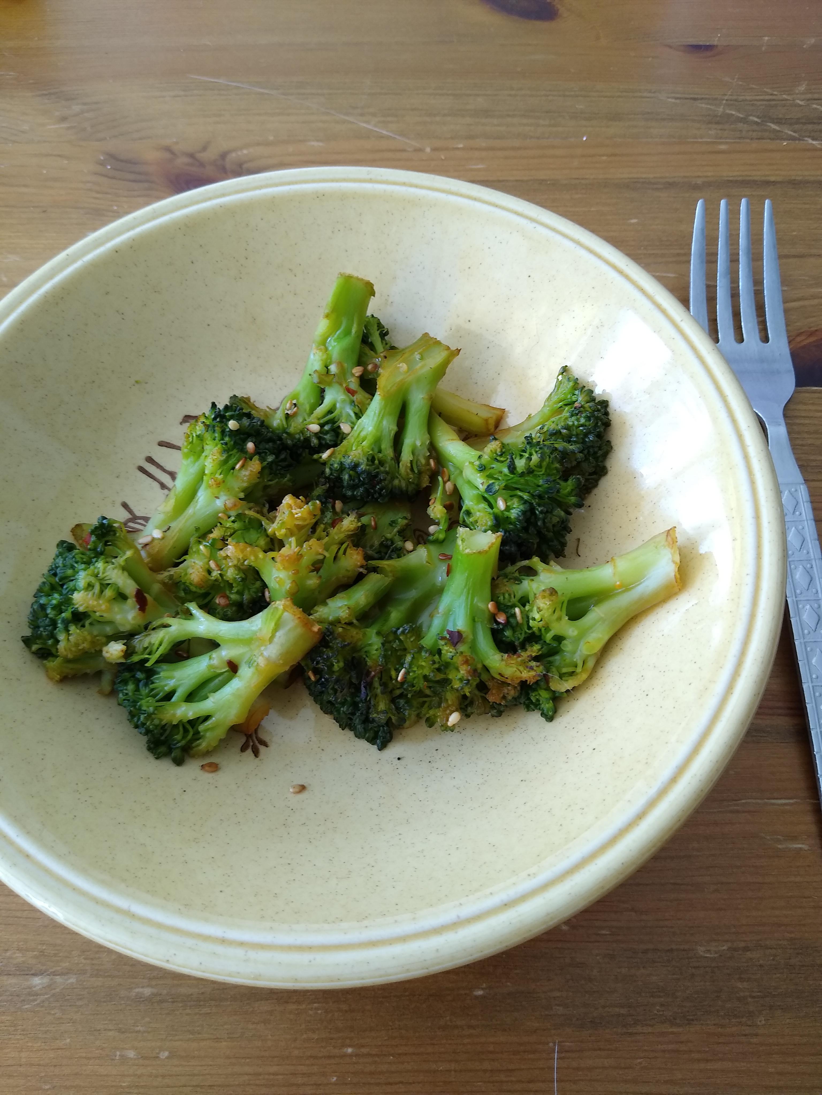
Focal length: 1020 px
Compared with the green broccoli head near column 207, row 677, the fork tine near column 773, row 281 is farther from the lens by 6.1 centimeters.
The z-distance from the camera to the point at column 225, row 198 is 25.1 centimeters.
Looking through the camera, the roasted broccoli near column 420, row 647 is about 21.9 centimeters away.
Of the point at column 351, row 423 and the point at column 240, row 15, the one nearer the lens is the point at column 351, row 423.
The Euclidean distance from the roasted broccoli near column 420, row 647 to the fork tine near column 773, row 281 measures 14.9 centimeters.
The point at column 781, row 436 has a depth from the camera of 25.8 centimeters.
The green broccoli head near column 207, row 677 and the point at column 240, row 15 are 23.9 centimeters apart.
